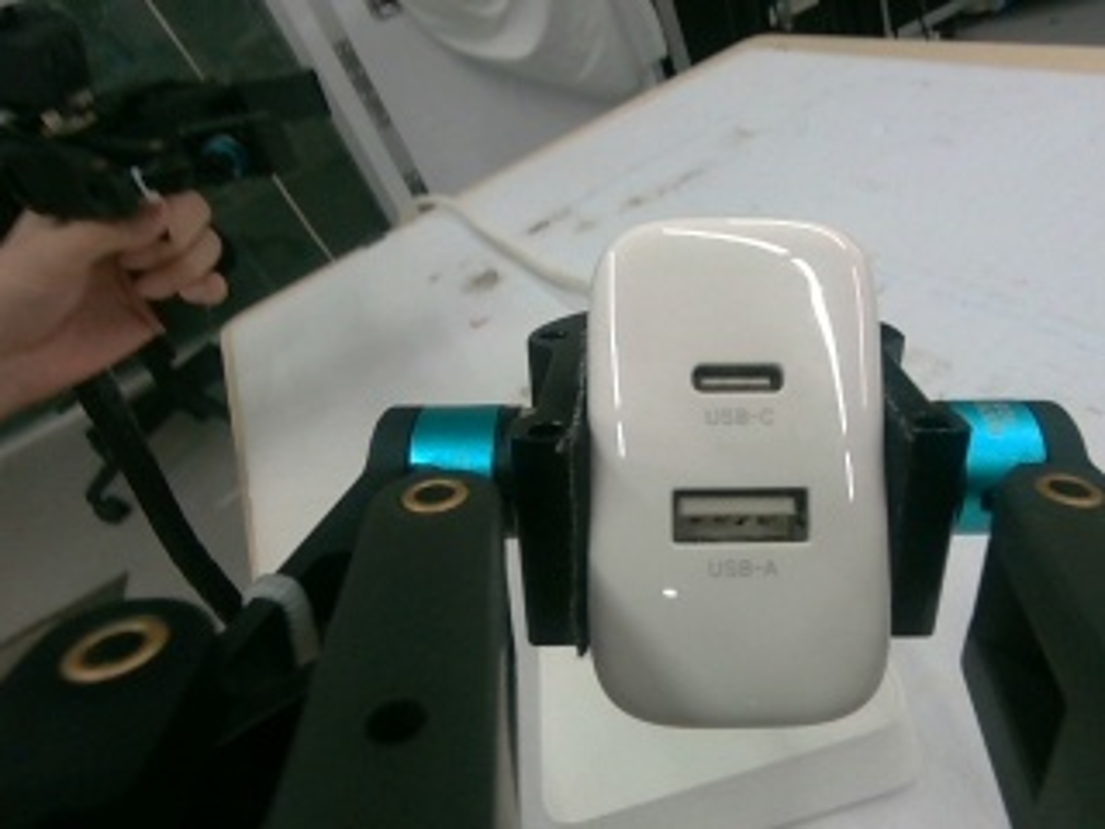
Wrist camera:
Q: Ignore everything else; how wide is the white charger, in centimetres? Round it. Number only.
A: 3
